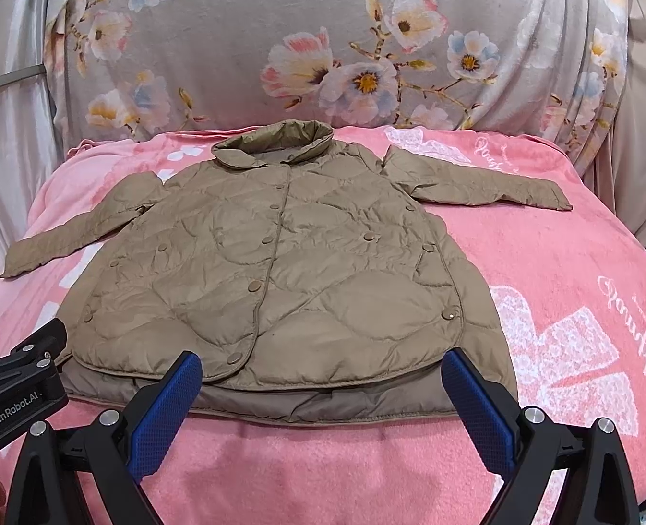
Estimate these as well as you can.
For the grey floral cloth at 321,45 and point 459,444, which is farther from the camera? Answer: grey floral cloth at 321,45
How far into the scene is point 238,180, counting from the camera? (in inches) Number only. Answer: 20.2
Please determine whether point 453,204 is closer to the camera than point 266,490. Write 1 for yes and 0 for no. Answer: 0
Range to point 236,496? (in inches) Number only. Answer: 6.2
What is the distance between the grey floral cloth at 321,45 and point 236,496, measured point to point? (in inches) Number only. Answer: 31.2
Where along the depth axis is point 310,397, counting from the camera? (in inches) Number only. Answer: 7.8
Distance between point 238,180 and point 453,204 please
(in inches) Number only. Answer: 15.2
